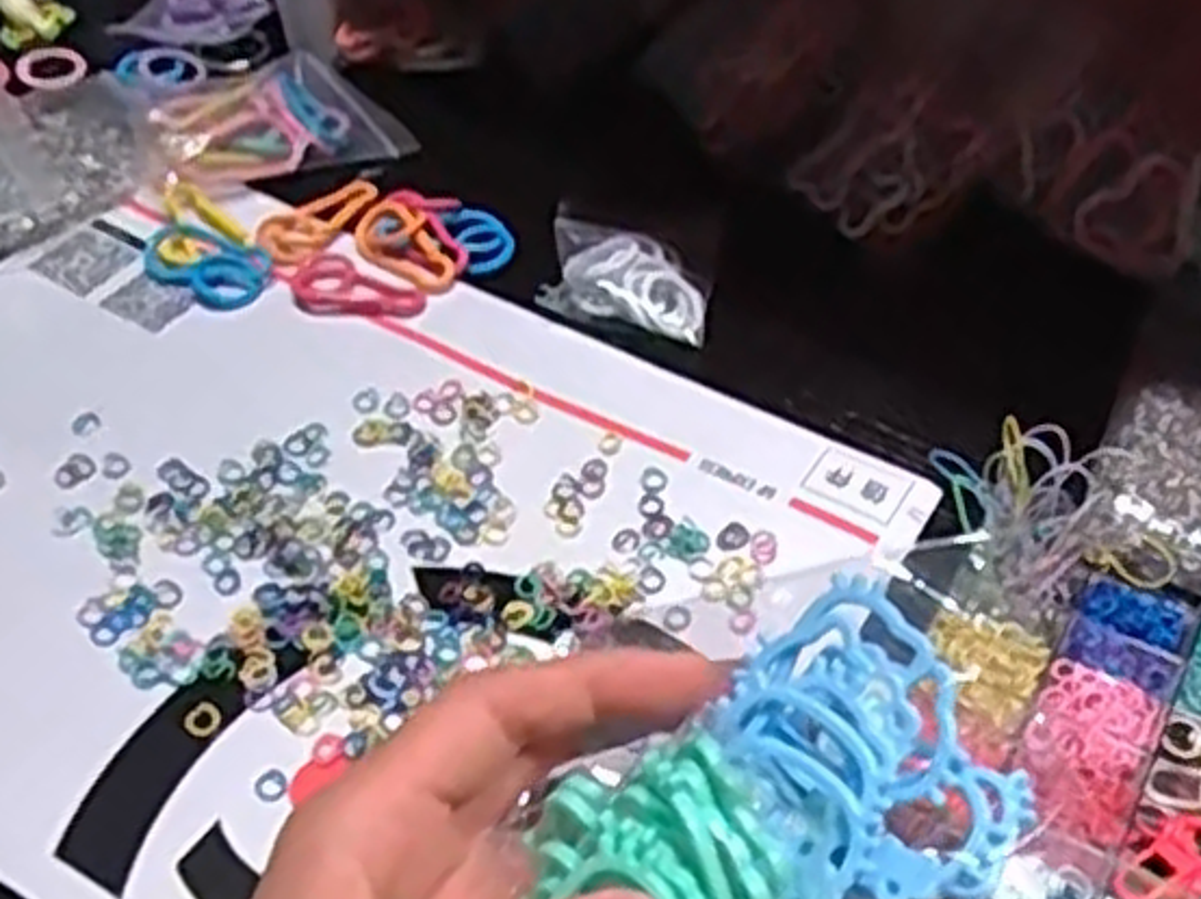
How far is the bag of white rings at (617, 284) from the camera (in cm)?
48.1
